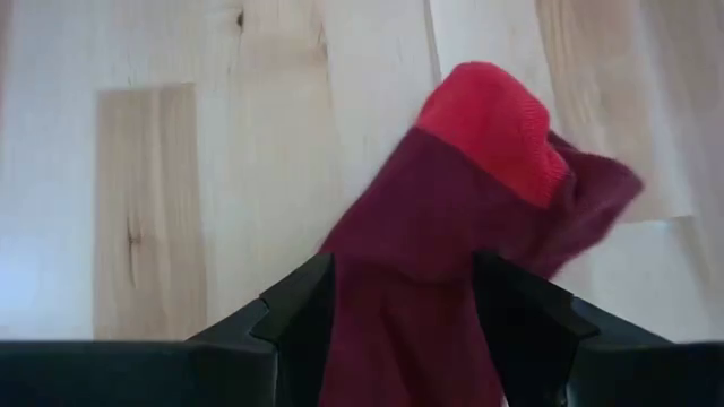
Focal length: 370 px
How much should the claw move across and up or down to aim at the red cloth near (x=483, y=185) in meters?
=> The move is 0.030 metres to the right and 0.017 metres up.
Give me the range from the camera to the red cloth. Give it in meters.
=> I'd estimate 0.129 metres.
